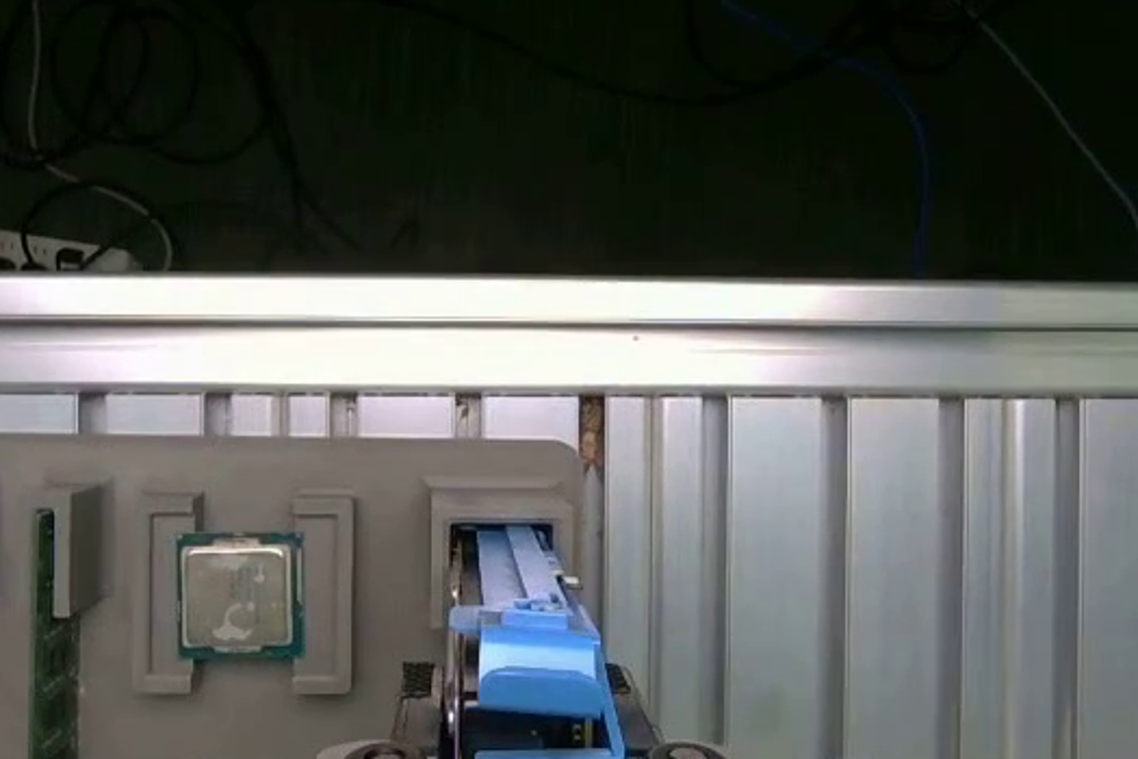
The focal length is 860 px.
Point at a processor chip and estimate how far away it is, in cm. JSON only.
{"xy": [241, 597], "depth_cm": 25.0}
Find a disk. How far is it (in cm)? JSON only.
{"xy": [510, 562], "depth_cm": 19.2}
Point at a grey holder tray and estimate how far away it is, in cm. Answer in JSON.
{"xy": [3, 465], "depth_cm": 25.9}
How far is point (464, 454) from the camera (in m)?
0.267
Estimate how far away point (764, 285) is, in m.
0.277
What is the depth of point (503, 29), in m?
1.089
